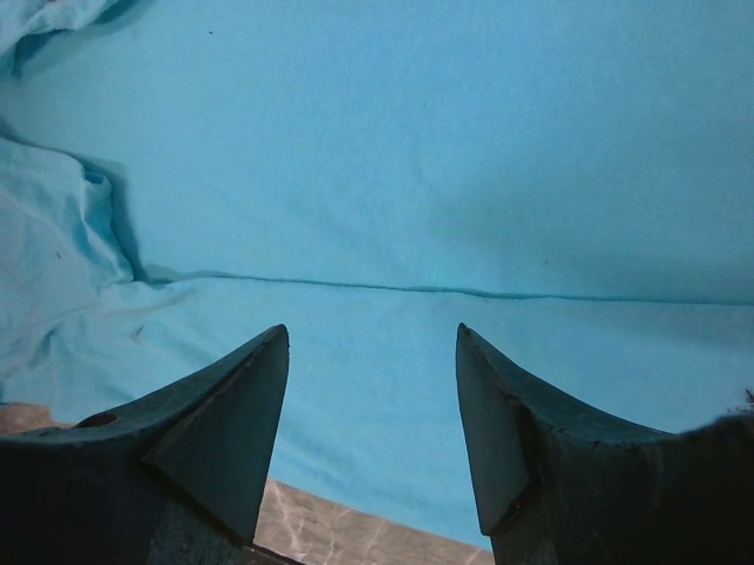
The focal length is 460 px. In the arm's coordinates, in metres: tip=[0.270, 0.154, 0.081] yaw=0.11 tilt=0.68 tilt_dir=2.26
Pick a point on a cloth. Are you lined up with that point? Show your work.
Cloth: at (92, 338)
Spot straight below the gripper: (439, 276)
Gap right in the picture ≈ -0.251 m
Gap up in the picture ≈ -0.076 m
Picture right, in the arm's axes = (cos(yaw), sin(yaw)) = (cos(0.11), sin(0.11)) = (0.994, 0.110)
Picture up, in the arm's axes = (-sin(yaw), cos(yaw)) = (-0.110, 0.994)
Move = gap right * picture right + gap up * picture up = -0.251 * (0.994, 0.110) + (-0.076) * (-0.110, 0.994) = (-0.241, -0.103) m
Goal = tip + move = (0.270, 0.154) + (-0.241, -0.103) = (0.029, 0.051) m
Length of the move = sqrt((-0.241)^2 + (-0.103)^2) = 0.262 m
Lined up (within 0.02 m)? 0.262 >= 0.02, so no
